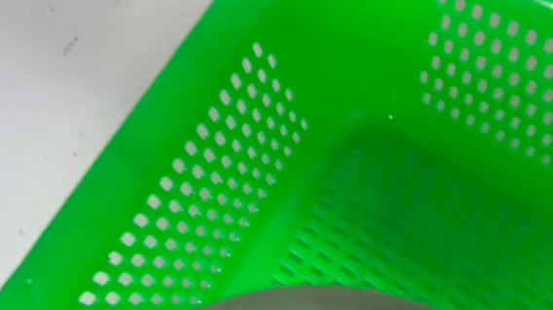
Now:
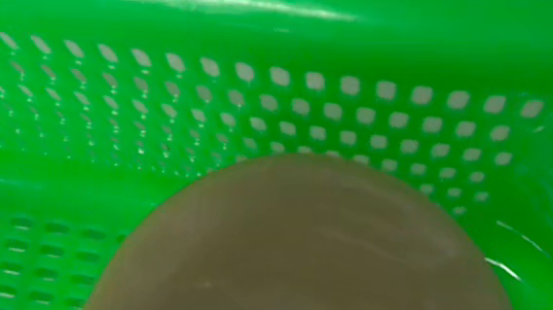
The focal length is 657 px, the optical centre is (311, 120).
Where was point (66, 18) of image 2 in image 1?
out of view
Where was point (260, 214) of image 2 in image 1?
out of view
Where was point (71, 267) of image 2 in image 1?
out of view
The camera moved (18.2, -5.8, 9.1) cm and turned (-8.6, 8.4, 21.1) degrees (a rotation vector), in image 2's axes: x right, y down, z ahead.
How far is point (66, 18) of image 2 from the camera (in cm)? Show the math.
Same point in image 1: out of view, so can't triangulate
Depth ≈ 13.4 cm
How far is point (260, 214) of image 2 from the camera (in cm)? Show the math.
Same point in image 1: out of view, so can't triangulate
Depth ≈ 11.5 cm
